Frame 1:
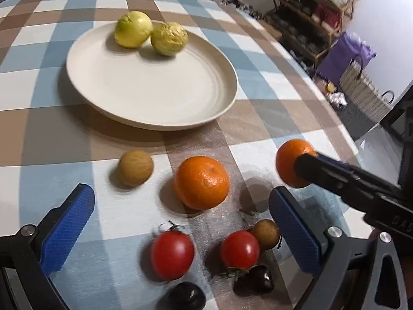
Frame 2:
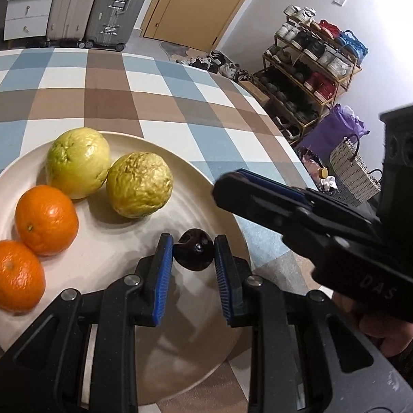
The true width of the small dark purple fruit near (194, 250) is 3 centimeters.
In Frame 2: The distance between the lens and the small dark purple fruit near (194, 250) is 13 centimeters.
